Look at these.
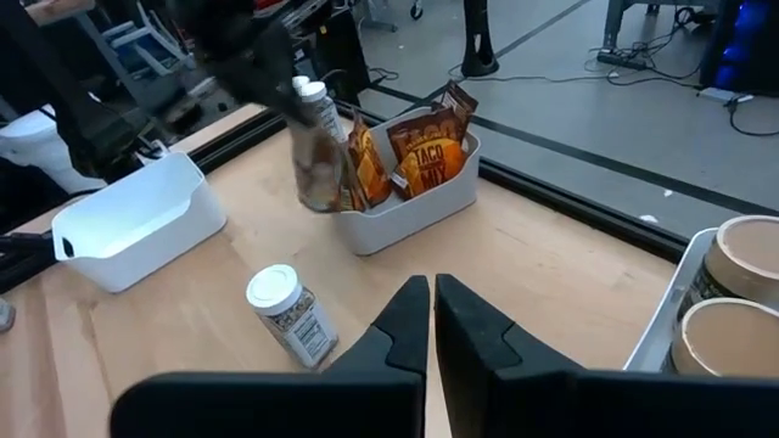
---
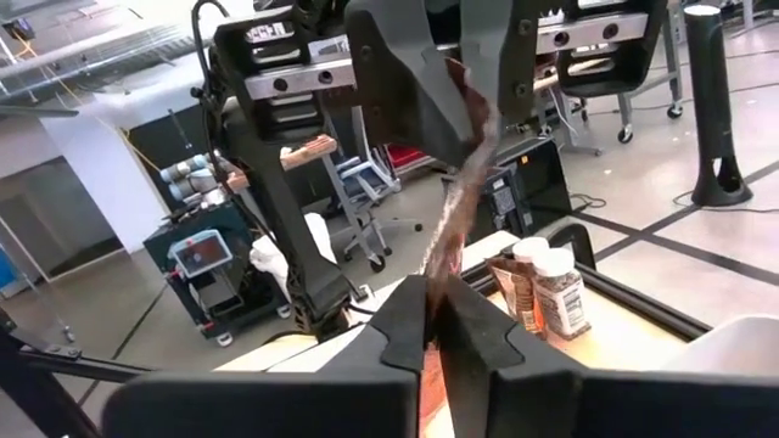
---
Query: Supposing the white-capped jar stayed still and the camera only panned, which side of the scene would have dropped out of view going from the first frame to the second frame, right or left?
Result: right
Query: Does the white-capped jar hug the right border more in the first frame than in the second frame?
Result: no
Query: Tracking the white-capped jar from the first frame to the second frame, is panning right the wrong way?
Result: no
